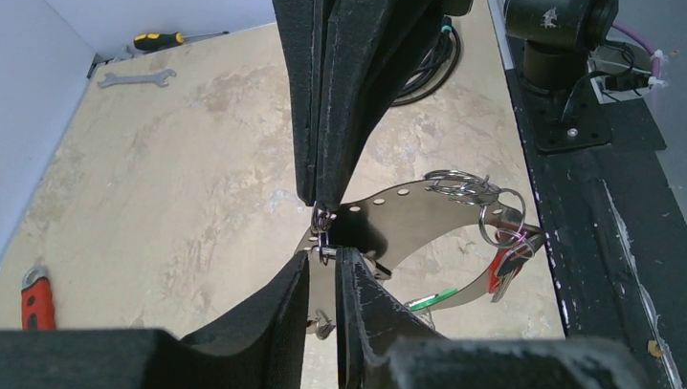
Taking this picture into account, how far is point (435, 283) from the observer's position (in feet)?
1.28

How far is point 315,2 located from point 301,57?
0.047 ft

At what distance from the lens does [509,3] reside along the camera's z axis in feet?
1.19

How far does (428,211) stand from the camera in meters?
0.15

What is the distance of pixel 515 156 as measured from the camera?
1.422 ft

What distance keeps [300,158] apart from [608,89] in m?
0.44

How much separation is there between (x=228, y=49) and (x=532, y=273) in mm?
578

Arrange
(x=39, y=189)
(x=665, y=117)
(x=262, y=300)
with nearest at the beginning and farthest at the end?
(x=262, y=300) → (x=665, y=117) → (x=39, y=189)

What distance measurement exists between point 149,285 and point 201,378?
1.642ft

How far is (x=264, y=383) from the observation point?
0.202 ft

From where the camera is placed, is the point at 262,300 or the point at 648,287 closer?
the point at 262,300

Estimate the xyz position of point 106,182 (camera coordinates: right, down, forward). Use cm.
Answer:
(-34.7, -1.8, 60.4)

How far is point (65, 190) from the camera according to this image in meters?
0.62

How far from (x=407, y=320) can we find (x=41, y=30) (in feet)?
2.95

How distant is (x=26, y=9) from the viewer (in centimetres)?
69.9

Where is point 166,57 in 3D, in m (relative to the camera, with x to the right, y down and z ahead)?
(-0.315, -0.244, 0.730)

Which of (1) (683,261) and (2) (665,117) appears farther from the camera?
(2) (665,117)

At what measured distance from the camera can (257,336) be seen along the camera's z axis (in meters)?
0.07

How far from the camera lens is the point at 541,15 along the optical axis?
1.150 ft

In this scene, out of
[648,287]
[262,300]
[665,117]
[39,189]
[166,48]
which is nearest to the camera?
[262,300]

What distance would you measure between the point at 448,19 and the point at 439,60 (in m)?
0.07

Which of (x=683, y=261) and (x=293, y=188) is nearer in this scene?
(x=683, y=261)

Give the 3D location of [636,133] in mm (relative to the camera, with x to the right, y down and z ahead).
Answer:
(290, -61, 398)
